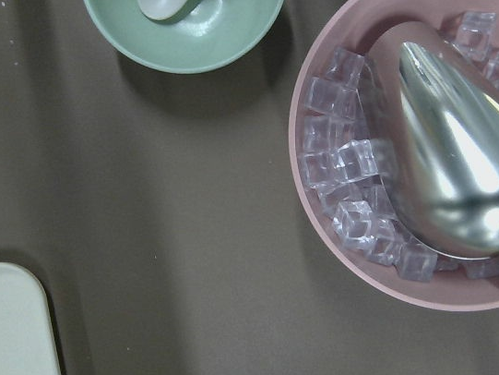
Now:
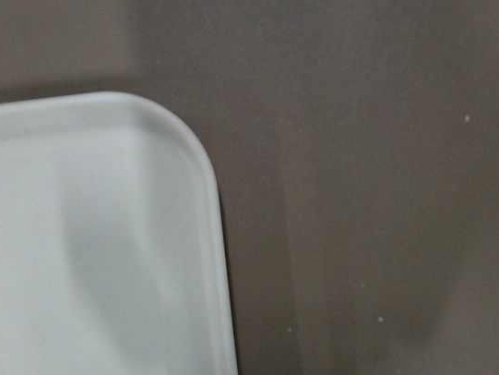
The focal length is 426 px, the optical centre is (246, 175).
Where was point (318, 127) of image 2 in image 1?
[93, 263]
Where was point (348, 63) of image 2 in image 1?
[103, 234]
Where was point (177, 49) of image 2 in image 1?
[27, 233]
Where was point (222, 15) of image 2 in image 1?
[46, 217]
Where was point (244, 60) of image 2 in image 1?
[58, 236]
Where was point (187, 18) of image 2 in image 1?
[31, 219]
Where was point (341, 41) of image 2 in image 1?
[99, 225]
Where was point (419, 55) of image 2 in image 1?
[133, 229]
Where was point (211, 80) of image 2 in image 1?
[44, 246]
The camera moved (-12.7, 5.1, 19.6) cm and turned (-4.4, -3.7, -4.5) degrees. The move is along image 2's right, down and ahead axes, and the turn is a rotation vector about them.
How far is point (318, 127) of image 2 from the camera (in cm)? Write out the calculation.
Same point in image 1: (93, 263)
Lens distortion: small
With the camera's turn undone = (93, 263) rotated by (4.4, 3.7, 4.5) degrees = (120, 217)
Shift in x = 120 - 318 = -198 px
Pixels from centre = 120 - 246 = -126 px
Depth = (focal length · move right - pixels from centre · move ahead) / shift = (426 · (-12.7) - (-126) · 19.6) / (-198) = (-5410.2 - (-2469.6)) / (-198) = -2940.6 / (-198) = 14.9 cm
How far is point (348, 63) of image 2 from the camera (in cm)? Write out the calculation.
Same point in image 1: (103, 234)
Lens distortion: small
With the camera's turn undone = (103, 234) rotated by (4.4, 3.7, 4.5) degrees = (131, 190)
Shift in x = 131 - 348 = -217 px
Pixels from centre = 131 - 246 = -115 px
Depth = (focal length · move right - pixels from centre · move ahead) / shift = (426 · (-12.7) - (-115) · 19.6) / (-217) = (-5410.2 - (-2254)) / (-217) = -3156.2 / (-217) = 14.5 cm
